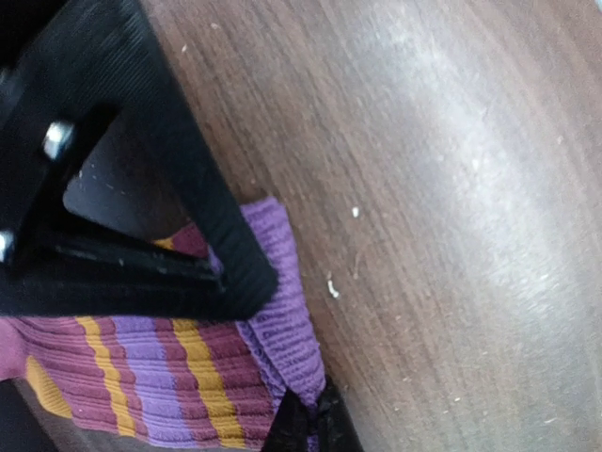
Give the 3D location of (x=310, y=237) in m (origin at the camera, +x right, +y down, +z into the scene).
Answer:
(0.001, 0.001, 0.090)

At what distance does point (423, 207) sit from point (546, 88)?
5.6cm

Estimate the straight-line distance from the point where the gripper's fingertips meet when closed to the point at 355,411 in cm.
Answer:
1.7

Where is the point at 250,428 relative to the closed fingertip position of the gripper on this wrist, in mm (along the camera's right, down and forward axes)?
(-23, 18, 8)

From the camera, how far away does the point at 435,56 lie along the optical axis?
0.075 m

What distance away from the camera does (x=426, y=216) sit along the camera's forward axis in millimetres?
84

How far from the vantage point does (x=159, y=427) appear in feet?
0.360

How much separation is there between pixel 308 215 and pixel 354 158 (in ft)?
0.066

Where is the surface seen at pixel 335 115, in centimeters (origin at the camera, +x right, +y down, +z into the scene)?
(0.7, -3.3, 8.3)

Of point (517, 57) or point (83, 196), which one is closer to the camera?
point (517, 57)

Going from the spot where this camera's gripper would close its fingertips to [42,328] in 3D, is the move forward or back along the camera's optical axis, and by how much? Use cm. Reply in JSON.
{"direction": "forward", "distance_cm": 2.1}

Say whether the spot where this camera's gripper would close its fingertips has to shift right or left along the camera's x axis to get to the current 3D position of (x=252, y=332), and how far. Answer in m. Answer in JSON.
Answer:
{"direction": "left", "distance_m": 0.018}

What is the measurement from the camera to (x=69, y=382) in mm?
118

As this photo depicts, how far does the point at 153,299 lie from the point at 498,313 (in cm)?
9.5

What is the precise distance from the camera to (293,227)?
0.297 feet

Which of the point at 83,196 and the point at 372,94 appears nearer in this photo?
the point at 372,94

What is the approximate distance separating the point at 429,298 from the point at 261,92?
78mm

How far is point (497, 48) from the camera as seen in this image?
0.234 ft

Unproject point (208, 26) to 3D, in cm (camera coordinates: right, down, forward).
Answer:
(-3.3, -6.8, 8.4)

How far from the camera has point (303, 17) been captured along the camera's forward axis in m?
0.080

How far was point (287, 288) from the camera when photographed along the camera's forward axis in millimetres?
88

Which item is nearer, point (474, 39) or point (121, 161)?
point (474, 39)

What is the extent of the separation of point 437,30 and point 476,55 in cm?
1.3

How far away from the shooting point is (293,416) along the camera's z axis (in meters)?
0.073
